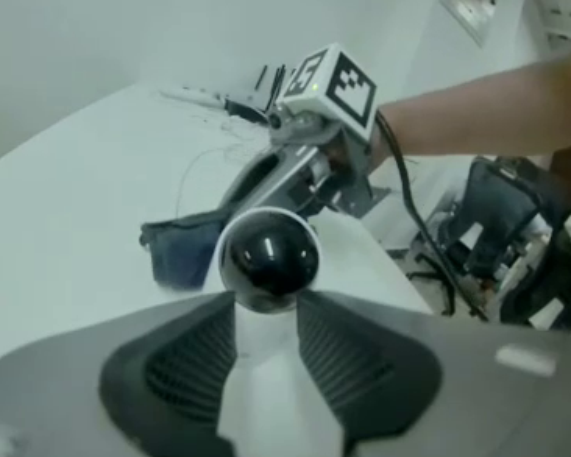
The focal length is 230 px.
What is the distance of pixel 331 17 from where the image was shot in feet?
2.530

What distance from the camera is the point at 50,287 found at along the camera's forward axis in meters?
0.140

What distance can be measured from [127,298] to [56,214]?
0.135 meters

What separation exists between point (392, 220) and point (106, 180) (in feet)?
5.037

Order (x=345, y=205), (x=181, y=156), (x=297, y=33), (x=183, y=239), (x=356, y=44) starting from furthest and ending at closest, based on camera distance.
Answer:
(x=356, y=44)
(x=297, y=33)
(x=181, y=156)
(x=345, y=205)
(x=183, y=239)

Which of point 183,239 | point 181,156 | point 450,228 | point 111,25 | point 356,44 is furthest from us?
point 450,228

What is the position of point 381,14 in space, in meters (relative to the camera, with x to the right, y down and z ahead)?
(0.498, -0.980, 0.803)

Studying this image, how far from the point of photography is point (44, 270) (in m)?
0.145

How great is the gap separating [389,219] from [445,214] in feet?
1.471

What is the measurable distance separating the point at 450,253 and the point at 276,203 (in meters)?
1.610

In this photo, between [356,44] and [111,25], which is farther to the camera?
[356,44]

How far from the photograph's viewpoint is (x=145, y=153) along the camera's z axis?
1.148 feet

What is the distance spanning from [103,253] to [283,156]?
0.193 metres

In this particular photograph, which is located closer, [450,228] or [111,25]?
[111,25]

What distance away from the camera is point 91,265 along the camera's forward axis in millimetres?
173

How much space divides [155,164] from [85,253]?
0.678 ft

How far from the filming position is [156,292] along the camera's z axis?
0.189m

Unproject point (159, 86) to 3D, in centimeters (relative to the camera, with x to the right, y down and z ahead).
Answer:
(-48.2, -53.5, 71.3)

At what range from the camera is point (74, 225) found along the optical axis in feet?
0.626

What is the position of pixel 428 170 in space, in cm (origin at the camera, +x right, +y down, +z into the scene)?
(87.5, -31.7, 130.9)

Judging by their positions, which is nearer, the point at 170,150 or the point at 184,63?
the point at 170,150

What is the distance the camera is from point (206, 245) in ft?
0.569

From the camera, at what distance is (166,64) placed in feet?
2.330
